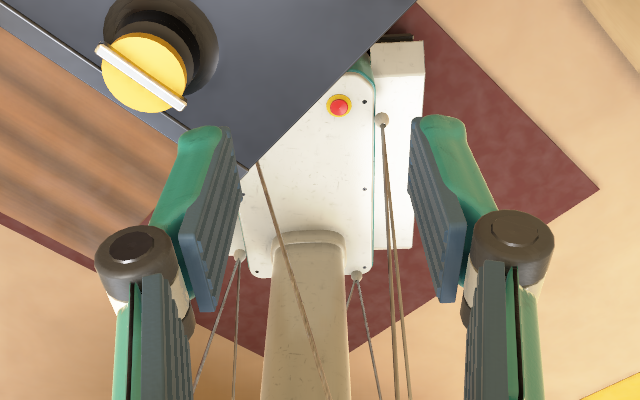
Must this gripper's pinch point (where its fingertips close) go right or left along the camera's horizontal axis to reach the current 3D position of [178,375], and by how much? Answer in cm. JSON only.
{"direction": "left", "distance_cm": 2.5}

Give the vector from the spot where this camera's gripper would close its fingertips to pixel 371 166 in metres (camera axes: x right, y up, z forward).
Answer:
(0.104, 0.065, 0.937)

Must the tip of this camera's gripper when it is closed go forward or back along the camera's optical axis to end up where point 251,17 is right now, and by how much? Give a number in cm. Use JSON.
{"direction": "forward", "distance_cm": 15.4}

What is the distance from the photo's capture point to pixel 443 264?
0.112 meters

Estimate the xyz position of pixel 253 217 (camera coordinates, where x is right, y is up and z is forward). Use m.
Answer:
(-0.146, -0.038, 1.156)

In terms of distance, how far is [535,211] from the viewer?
4.698ft

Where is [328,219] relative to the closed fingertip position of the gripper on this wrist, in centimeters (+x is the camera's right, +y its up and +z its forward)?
(1.8, -4.6, 102.4)

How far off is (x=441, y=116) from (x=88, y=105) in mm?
305

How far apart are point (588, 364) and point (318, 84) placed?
195.2 cm

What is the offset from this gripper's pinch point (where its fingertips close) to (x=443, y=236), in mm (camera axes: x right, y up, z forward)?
(24, -11, -29)

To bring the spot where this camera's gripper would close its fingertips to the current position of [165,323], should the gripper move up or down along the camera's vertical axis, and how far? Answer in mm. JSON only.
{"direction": "down", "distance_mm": 25}

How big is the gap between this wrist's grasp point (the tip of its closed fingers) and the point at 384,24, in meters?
0.187

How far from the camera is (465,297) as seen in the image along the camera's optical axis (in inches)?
4.36

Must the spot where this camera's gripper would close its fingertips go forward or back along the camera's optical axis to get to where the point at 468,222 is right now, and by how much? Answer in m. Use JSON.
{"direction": "back", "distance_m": 0.025}

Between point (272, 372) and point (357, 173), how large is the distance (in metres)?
0.424

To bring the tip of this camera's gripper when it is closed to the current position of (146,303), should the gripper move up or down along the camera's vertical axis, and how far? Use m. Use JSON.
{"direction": "down", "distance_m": 0.021}

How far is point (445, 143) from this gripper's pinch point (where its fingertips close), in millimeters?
33

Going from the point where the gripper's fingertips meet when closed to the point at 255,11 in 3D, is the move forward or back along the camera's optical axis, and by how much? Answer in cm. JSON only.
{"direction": "forward", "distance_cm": 15.2}

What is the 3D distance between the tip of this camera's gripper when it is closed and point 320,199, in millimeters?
989

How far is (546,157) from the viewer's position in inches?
52.08
